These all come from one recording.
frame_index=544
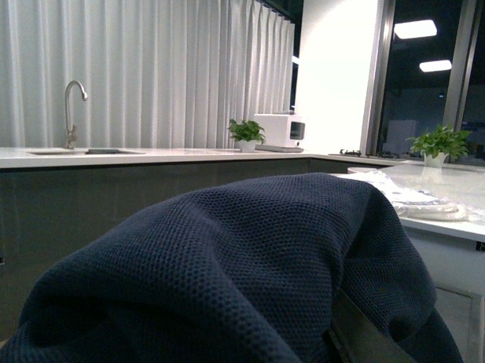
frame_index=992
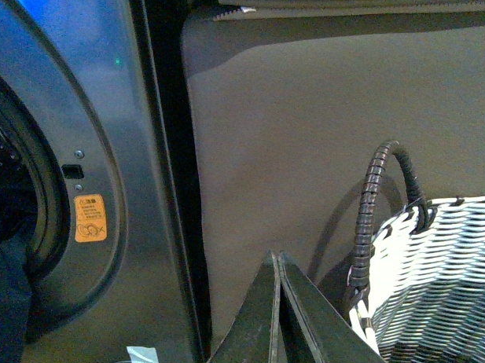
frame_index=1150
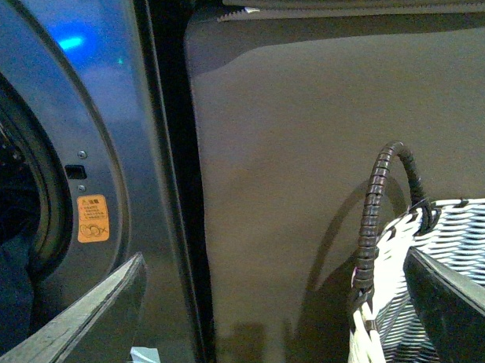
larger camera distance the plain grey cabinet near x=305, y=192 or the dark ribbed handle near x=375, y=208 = The plain grey cabinet.
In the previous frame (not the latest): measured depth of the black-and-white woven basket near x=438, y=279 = 384 mm.
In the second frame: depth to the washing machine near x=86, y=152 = 303 mm.
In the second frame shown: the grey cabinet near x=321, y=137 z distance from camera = 300 mm.
